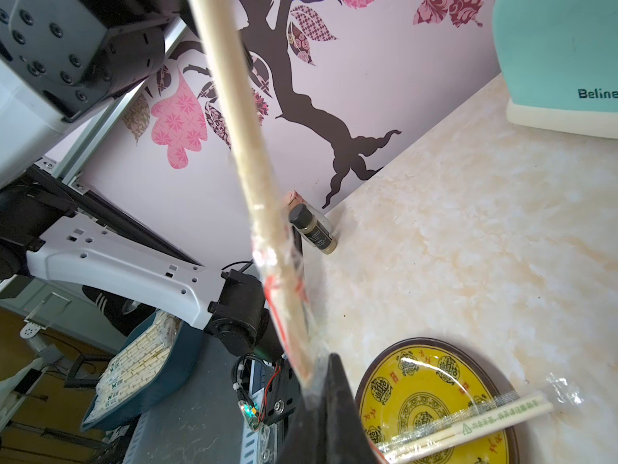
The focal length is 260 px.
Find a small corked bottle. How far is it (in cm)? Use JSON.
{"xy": [303, 219], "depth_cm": 47.4}
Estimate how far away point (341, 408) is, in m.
0.069
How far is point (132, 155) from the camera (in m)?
0.559
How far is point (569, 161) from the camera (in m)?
0.313
